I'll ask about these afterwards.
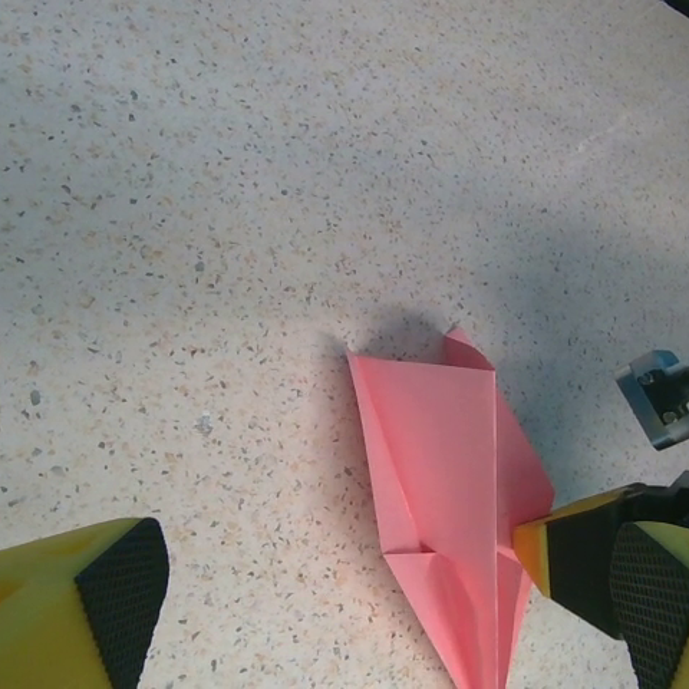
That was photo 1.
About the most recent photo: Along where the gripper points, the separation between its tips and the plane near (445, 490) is 14 cm.
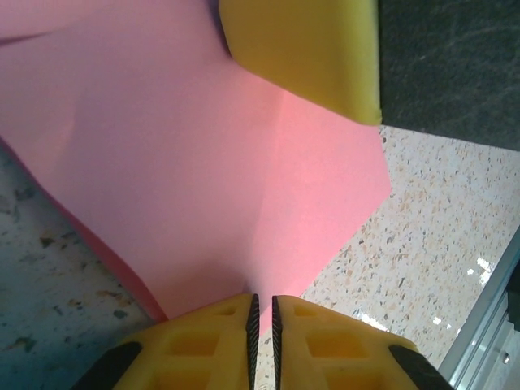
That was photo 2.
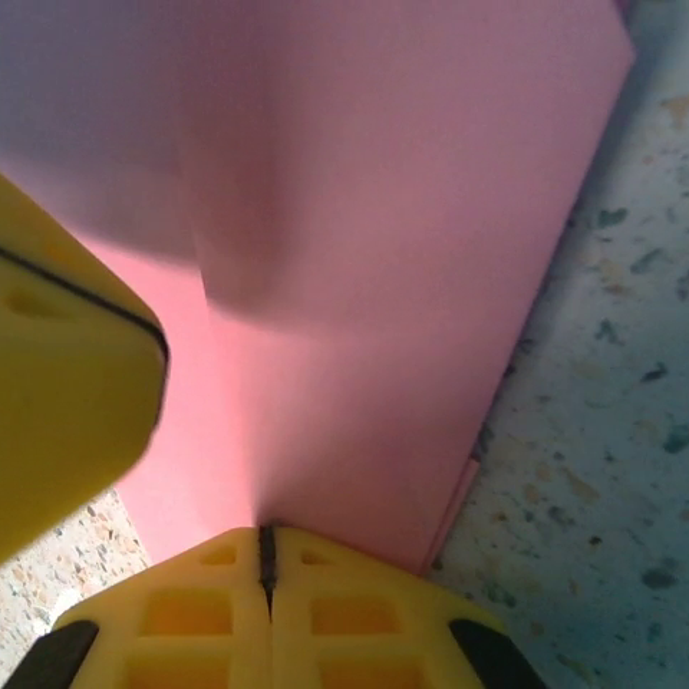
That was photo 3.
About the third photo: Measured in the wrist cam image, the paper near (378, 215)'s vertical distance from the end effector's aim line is 6 cm up.
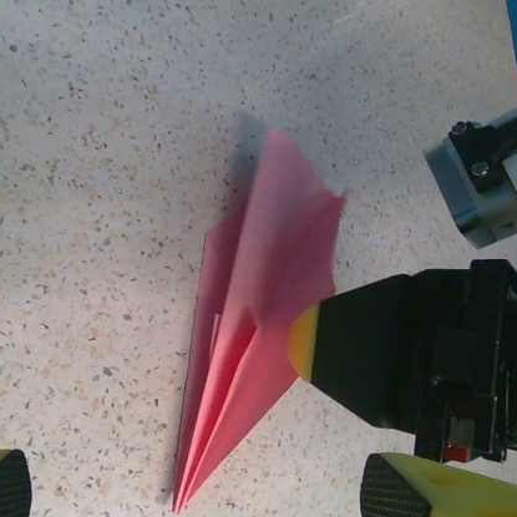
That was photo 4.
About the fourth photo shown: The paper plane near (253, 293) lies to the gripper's right.
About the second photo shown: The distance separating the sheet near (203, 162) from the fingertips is 5 cm.
